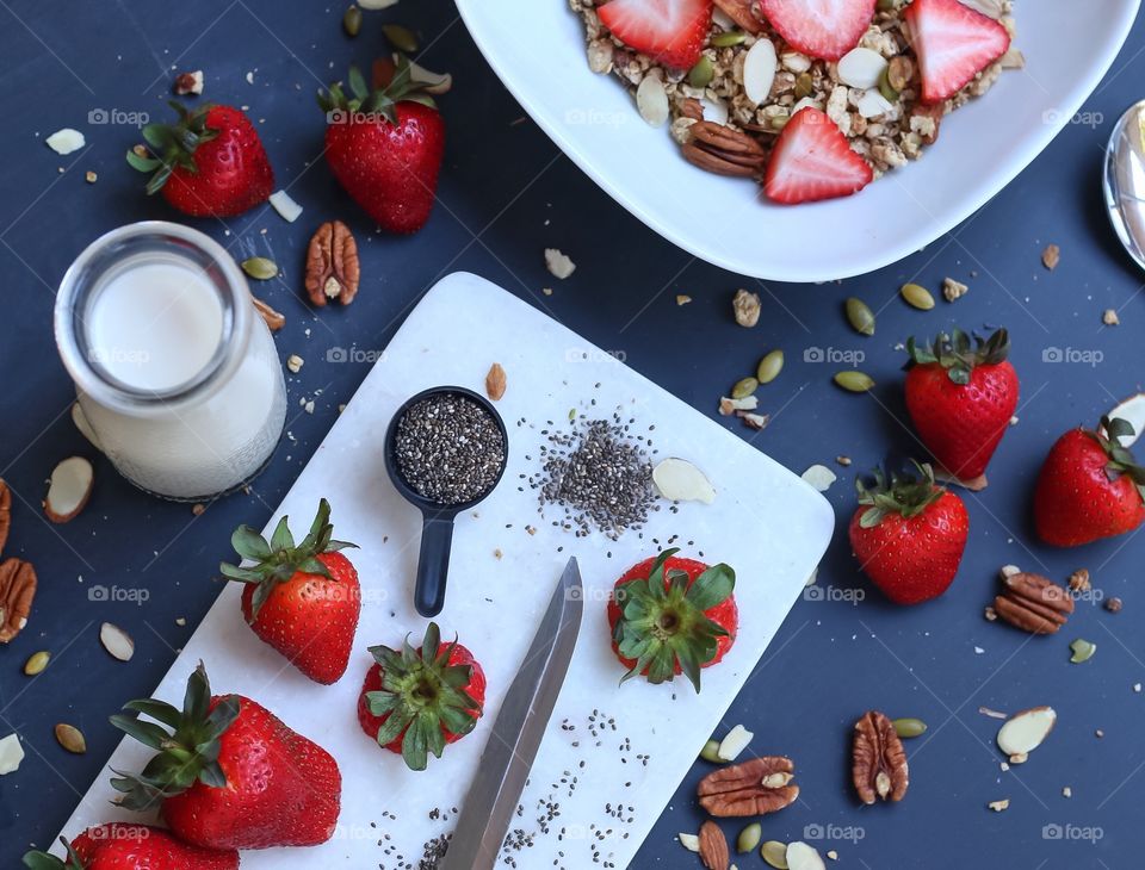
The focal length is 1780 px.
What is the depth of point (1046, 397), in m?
0.593
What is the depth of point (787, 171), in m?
0.546
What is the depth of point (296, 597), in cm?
52.1
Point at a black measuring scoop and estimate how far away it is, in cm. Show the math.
Pixel: (433, 508)
Opposite edges: (426, 615), (447, 386)
Size in the image = √((447 − 426)² + (615 − 386)²) = 230 px
Real size ≈ 7.0 cm
Depth = focal length × real size ÷ size in the image = 1780 × 7.0 ÷ 230 = 54.2 cm
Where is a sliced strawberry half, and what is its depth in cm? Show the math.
Pixel: (814, 162)
Opposite edges: (767, 165), (866, 161)
Size in the image = √((866 − 767)² + (165 − 161)²) = 99 px
Real size ≈ 3.0 cm
Depth = focal length × real size ÷ size in the image = 1780 × 3.0 ÷ 99 = 53.9 cm
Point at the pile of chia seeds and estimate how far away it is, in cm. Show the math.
Pixel: (598, 476)
Opposite edges: (549, 429), (642, 526)
Size in the image = √((642 − 549)² + (526 − 429)²) = 134 px
Real size ≈ 4.3 cm
Depth = focal length × real size ÷ size in the image = 1780 × 4.3 ÷ 134 = 57.1 cm
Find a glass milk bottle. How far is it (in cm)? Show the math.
Pixel: (169, 361)
Opposite edges: (115, 230), (224, 490)
Size in the image = √((224 − 115)² + (490 − 230)²) = 282 px
Real size ≈ 7.8 cm
Depth = focal length × real size ÷ size in the image = 1780 × 7.8 ÷ 282 = 49.2 cm
